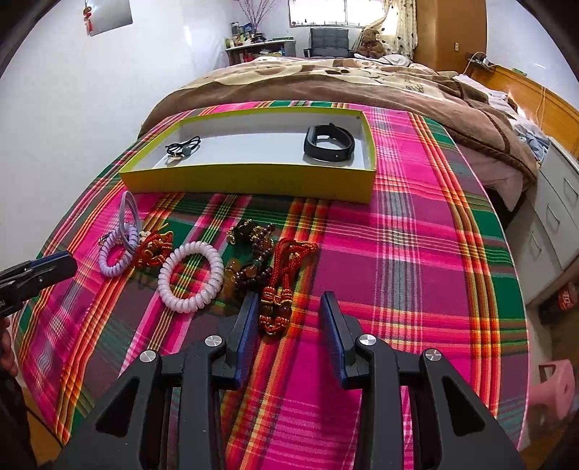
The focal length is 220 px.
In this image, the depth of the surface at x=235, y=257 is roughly 154 mm.
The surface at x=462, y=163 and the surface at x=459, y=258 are 175 mm apart.
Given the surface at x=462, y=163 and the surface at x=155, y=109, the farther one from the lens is the surface at x=155, y=109.
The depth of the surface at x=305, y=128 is 267 mm.
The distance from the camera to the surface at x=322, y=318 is 111 mm.
